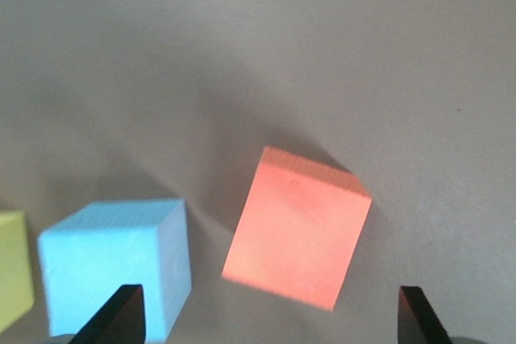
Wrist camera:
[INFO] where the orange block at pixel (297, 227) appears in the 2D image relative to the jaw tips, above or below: above
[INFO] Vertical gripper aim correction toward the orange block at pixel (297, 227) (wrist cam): up
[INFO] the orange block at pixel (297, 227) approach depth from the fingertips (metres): 0.052
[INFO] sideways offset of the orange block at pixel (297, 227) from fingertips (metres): 0.010 right
